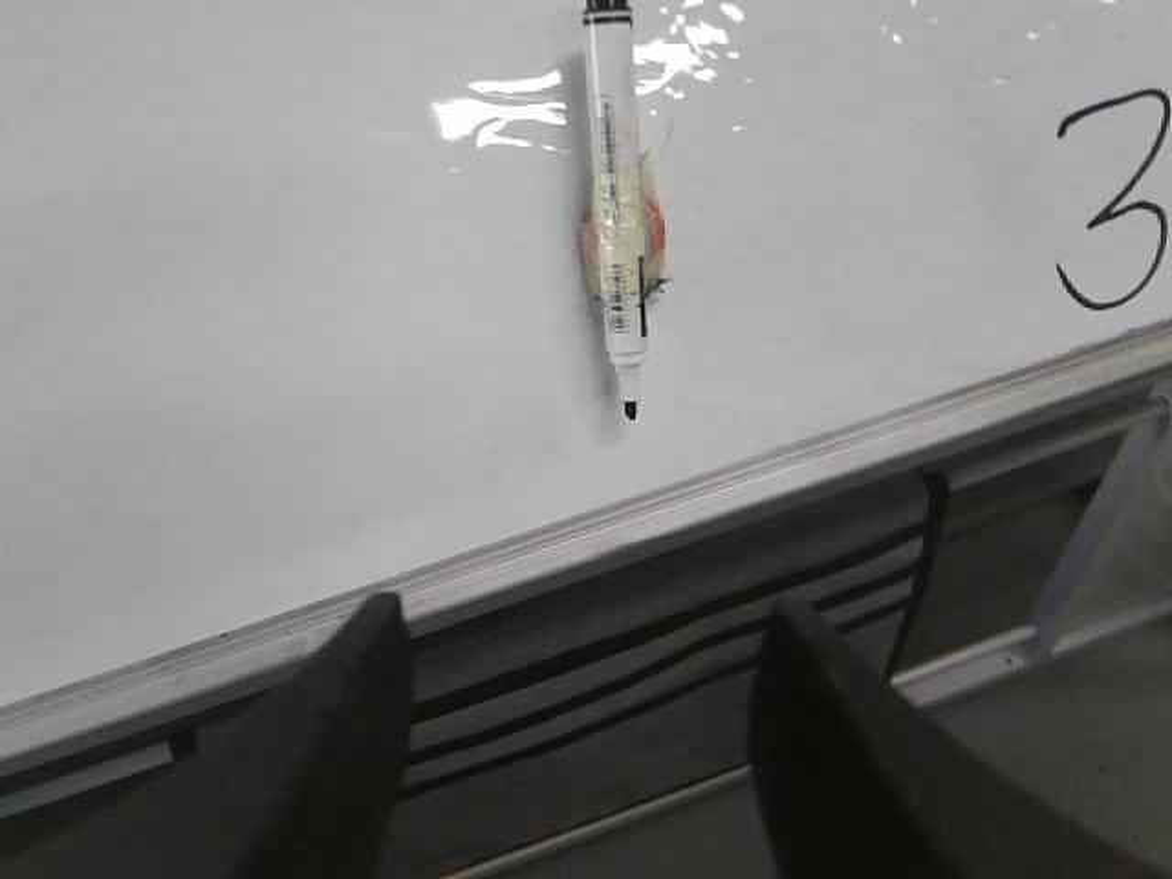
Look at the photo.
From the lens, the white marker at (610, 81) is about 29 cm away.
